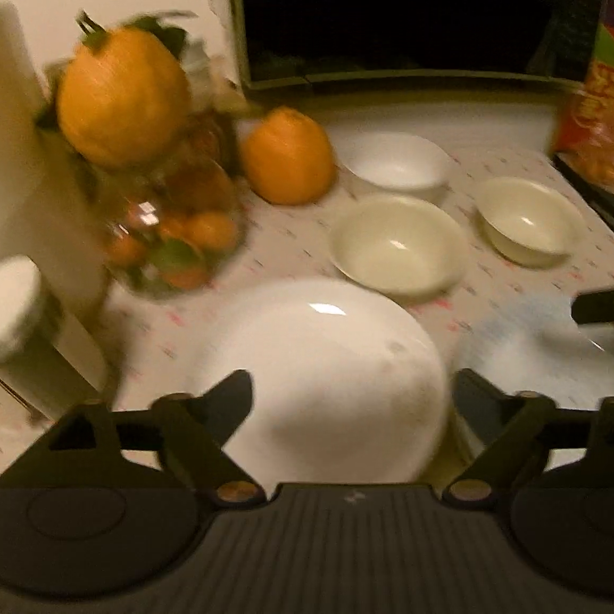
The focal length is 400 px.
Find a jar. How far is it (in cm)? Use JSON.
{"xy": [171, 218], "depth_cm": 30.7}
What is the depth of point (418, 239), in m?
0.355
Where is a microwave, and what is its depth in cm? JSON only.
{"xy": [328, 0], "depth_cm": 30.0}
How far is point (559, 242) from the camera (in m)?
0.365
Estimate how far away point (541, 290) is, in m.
0.336
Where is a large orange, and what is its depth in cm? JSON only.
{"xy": [287, 156], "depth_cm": 35.7}
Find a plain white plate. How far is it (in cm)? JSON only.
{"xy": [532, 346], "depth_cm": 28.9}
